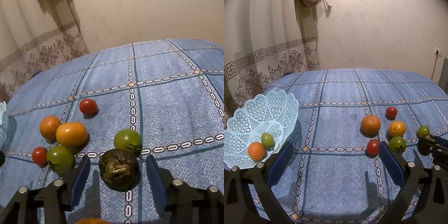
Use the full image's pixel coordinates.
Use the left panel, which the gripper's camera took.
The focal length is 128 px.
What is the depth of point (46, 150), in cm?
18.0
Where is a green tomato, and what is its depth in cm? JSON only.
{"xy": [127, 139], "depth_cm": 12.7}
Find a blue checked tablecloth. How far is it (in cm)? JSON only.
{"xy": [192, 112], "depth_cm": 14.7}
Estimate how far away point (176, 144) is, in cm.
13.2
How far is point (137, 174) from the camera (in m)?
0.114
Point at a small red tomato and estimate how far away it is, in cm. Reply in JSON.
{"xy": [39, 155], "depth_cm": 15.3}
